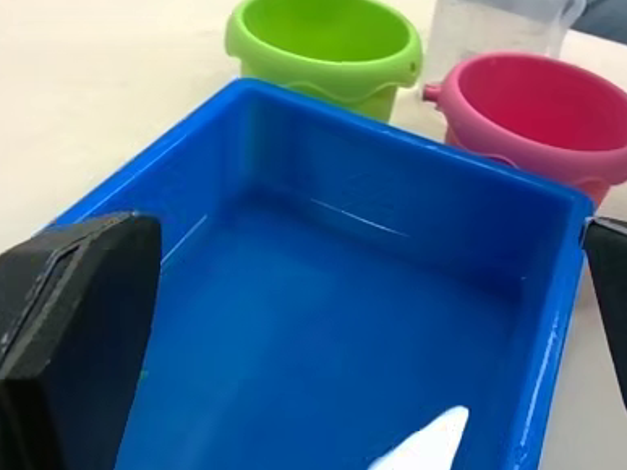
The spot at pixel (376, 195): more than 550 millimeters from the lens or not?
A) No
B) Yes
A) No
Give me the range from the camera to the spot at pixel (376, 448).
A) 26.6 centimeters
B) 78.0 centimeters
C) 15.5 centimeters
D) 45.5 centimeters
A) 26.6 centimeters
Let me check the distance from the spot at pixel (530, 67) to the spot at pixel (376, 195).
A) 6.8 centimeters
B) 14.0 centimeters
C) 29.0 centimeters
B) 14.0 centimeters
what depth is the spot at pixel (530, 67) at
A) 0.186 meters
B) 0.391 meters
B) 0.391 meters
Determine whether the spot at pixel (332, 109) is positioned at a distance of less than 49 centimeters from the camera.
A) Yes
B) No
A) Yes
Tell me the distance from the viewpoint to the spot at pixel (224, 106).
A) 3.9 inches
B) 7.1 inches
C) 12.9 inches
C) 12.9 inches
